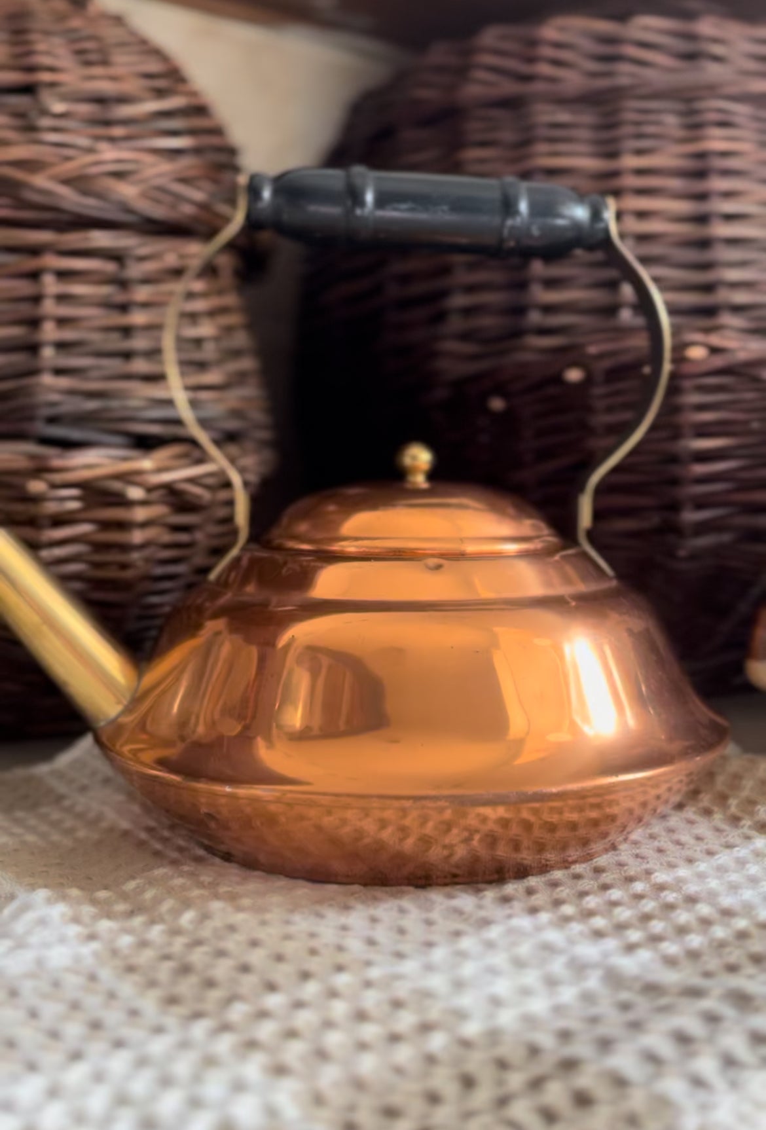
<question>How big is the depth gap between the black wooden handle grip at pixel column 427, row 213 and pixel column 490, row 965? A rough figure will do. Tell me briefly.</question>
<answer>About 0.09 m.</answer>
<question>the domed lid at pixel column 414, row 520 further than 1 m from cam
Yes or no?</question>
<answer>no</answer>
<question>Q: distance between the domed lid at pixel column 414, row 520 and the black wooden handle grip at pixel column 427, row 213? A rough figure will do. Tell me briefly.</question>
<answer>~0.10 m</answer>
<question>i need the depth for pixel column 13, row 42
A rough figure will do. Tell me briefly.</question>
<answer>About 0.53 m from the camera.</answer>
